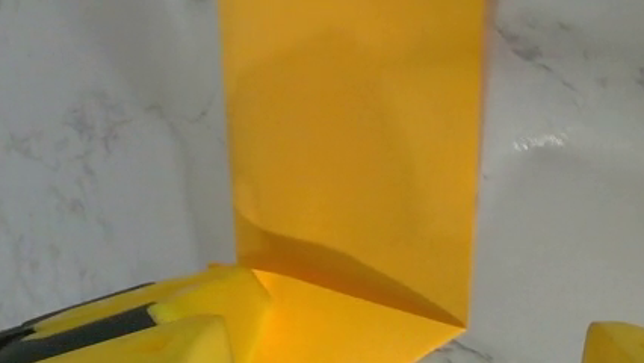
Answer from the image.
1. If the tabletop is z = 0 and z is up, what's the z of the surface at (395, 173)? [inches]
Approximately 0.0 inches
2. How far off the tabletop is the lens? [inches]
Approximately 4.7 inches
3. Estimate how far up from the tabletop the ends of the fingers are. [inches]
Approximately 2.2 inches
